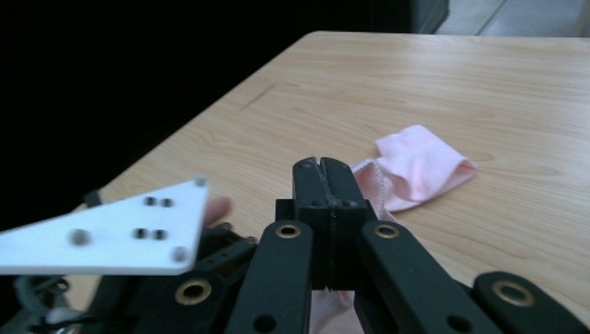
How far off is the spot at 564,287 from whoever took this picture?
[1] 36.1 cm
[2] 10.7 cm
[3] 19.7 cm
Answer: [3] 19.7 cm
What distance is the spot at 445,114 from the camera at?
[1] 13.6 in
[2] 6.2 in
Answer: [1] 13.6 in
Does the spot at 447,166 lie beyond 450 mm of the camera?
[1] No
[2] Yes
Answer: [1] No
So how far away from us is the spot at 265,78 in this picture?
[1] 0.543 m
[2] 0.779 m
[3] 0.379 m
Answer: [1] 0.543 m
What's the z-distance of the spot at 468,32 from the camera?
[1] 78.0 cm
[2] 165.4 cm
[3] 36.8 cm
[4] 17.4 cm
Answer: [2] 165.4 cm
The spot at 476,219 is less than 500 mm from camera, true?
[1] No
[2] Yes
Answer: [2] Yes
